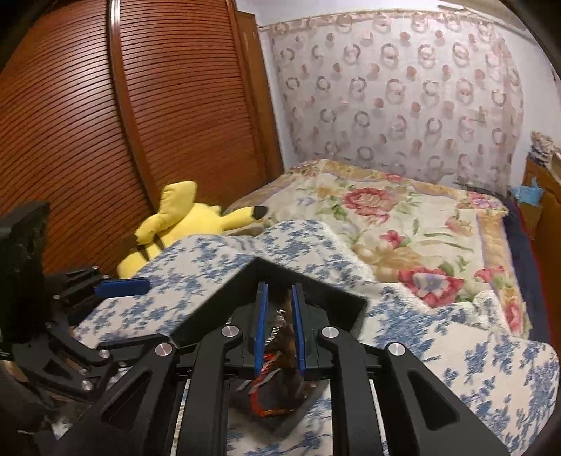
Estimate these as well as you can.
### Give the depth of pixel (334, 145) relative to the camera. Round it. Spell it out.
one hundred ninety centimetres

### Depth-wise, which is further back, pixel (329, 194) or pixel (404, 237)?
pixel (329, 194)

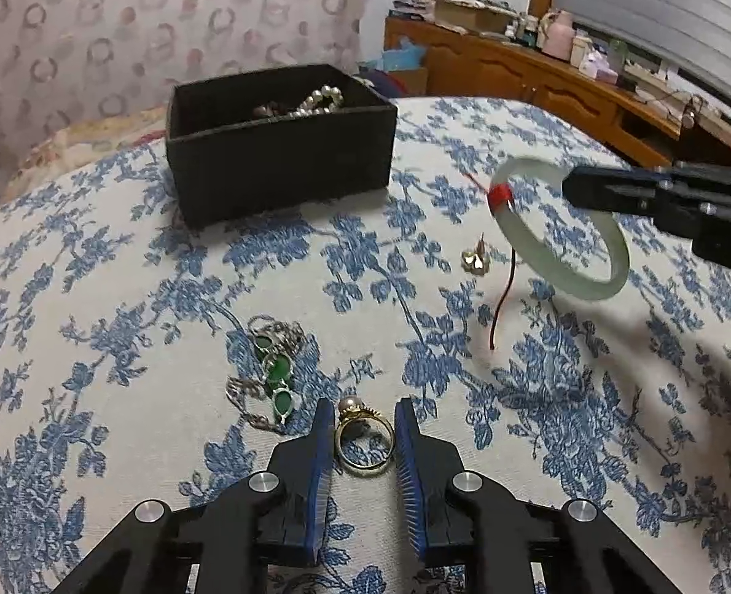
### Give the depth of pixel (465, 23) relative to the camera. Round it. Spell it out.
one hundred forty-two centimetres

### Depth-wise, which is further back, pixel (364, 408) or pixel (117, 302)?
pixel (117, 302)

